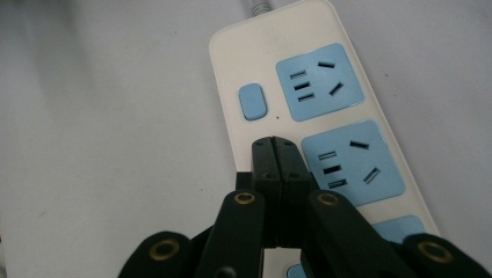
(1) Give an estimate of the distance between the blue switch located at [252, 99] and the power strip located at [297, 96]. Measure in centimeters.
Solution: 2.2 centimeters
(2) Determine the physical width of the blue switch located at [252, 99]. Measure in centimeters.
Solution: 1.1 centimeters
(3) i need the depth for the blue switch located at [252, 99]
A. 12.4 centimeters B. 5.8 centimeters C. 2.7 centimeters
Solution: A.
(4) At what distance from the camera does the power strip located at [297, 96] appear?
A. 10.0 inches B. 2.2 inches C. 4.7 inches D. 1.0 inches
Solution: C.
